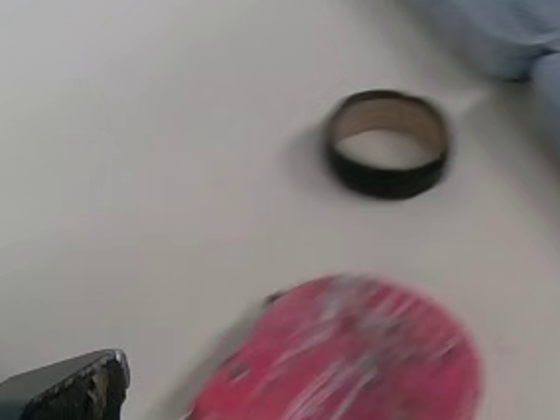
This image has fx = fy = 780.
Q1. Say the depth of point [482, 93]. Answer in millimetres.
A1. 267 millimetres.

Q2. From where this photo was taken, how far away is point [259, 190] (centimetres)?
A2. 23 centimetres.

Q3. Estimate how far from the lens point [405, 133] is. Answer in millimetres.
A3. 252 millimetres.

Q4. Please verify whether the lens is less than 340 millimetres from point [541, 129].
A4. Yep.

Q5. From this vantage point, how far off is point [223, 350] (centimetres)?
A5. 18 centimetres.

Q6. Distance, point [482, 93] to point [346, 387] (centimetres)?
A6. 14 centimetres.

